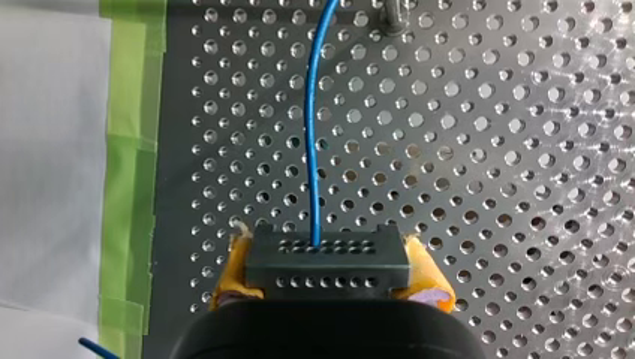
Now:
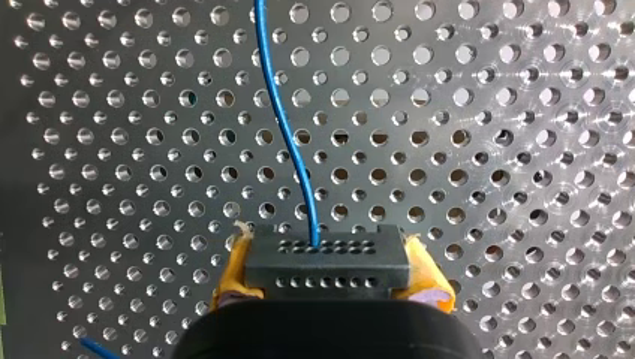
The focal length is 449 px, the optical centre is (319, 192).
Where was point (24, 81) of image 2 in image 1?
[194, 149]
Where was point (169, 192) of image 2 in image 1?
hidden
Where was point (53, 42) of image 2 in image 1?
[221, 123]
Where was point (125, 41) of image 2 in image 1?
[277, 127]
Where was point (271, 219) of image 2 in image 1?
hidden
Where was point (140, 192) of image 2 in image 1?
hidden
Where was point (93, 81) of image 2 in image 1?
[248, 154]
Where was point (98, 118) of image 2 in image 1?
[247, 182]
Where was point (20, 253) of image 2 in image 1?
[169, 280]
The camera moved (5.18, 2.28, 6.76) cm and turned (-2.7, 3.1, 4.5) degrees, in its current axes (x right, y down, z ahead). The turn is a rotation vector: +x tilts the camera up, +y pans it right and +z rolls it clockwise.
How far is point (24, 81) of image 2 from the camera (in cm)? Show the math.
Match in image 1: (194, 149)
Lens distortion: small
With the camera's turn undone = (194, 149) rotated by (2.7, -3.1, -4.5) degrees = (163, 138)
Parallax in x = 163 - 24 = 139 px
Pixels from centre = 163 - 319 = -156 px
Depth = (focal length * move right - pixels from centre * move ahead) / parallax = (449 * 5.18 - (-156) * 6.76) / 139 = (2325.82 - (-1054.56)) / 139 = 3380.38 / 139 = 24.3 cm
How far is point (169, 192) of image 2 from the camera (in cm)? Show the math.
Match in image 1: hidden, so can't triangulate
Estimated depth ~ 24.9 cm
